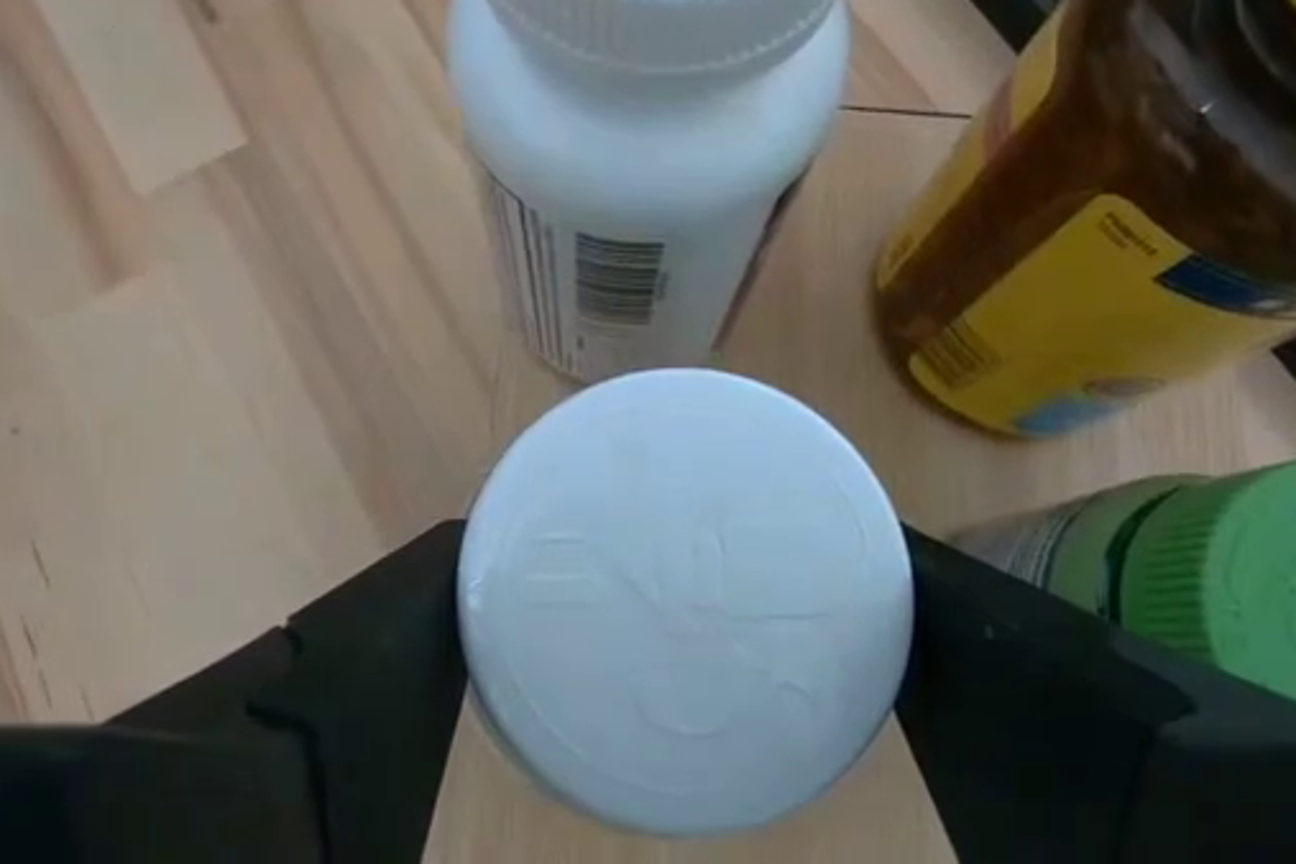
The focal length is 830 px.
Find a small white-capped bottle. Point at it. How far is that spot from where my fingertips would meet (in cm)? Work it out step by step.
Where the fingertips would meet: at (681, 550), depth ≈ 10.9 cm
Small white-capped bottle: at (648, 57), depth ≈ 10.2 cm
Forward = object depth - fingertip depth = 10.2 - 10.9 = -0.7 cm
Right of the fingertips ≈ -0.5 cm
Down from the fingertips ≈ -6.2 cm
Distance = sqrt(forward^2 + right^2 + down^2) = sqrt((-0.7)^2 + (-0.5)^2 + (-6.2)^2) = 6.3 cm
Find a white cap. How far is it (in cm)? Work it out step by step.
Pixel: (688, 571)
Edge pixels: (458, 603), (911, 603)
Size in the image = 911 - 458 = 453 px
Physical size ≈ 4.8 cm
Depth = focal length * physical size / size in the image = 830 * 4.8 / 453 = 8.8 cm
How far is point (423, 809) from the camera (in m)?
0.085
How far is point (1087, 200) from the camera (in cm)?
13.1
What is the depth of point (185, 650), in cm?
23.7
